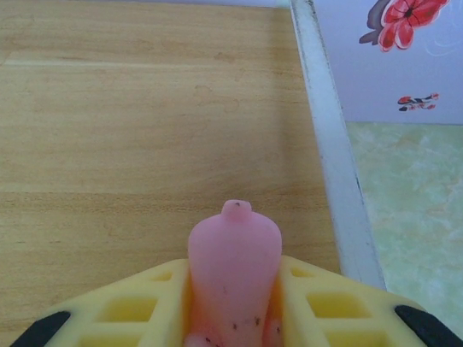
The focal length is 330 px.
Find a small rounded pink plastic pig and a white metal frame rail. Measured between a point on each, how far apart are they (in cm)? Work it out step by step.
Small rounded pink plastic pig: pixel (235, 244), depth ≈ 7.9 cm
White metal frame rail: pixel (358, 256), depth ≈ 9.7 cm
Difference across the image ≈ 3.8 cm
Depth difference = 9.7 - 7.9 = 1.8 cm
Distance = √(difference across the image² + depth difference²) = √(3.8² + 1.8²) = 4.2 cm
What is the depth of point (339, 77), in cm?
49.4
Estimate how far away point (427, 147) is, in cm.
56.1
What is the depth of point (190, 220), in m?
0.125
